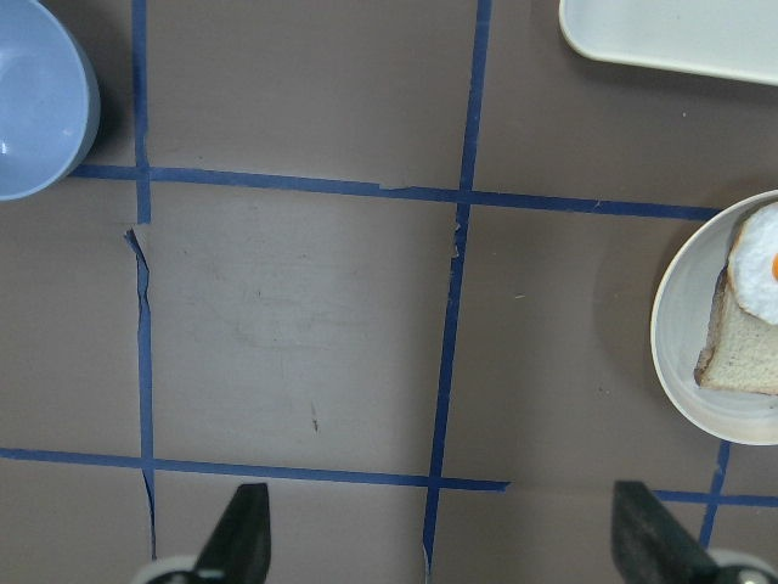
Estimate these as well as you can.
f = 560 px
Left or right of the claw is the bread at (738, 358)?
From what I can see, right.

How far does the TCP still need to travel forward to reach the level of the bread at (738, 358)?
Around 27.1 centimeters forward.

